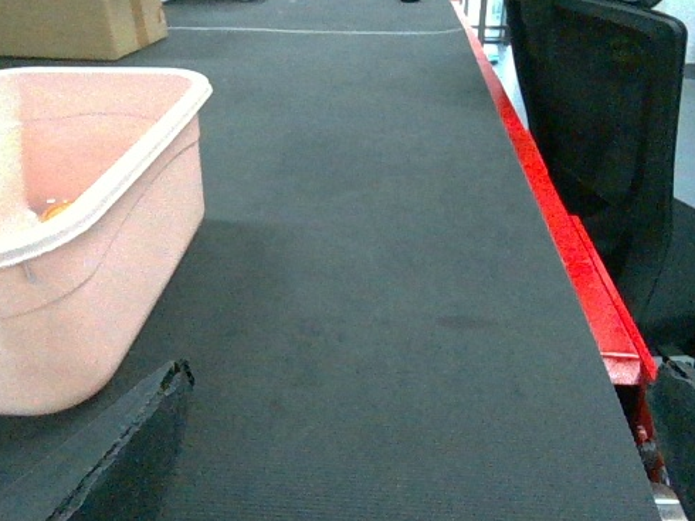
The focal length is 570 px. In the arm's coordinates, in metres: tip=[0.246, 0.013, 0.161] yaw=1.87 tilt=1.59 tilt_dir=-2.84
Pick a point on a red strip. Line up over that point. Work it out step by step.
Red strip: pixel (626, 354)
Spot straight below the gripper: below the picture
Error right in the picture ≈ 0.187 m
Error up in the picture ≈ 0.263 m
Picture right, in the arm's axes = (cos(yaw), sin(yaw)) = (cos(1.87), sin(1.87)) = (-0.295, 0.956)
Picture up, in the arm's axes = (-sin(yaw), cos(yaw)) = (-0.956, -0.295)
Move = error right × picture right + error up × picture up = 0.187 × (-0.295, 0.956) + 0.263 × (-0.956, -0.295) = (-0.307, 0.101) m
Goal = tip + move = (0.246, 0.013) + (-0.307, 0.101) = (-0.061, 0.114) m
Length of the move = √((-0.307)² + 0.101²) = 0.323 m
Lined up already (within 0.02 m)? 0.323 ≥ 0.02, so no
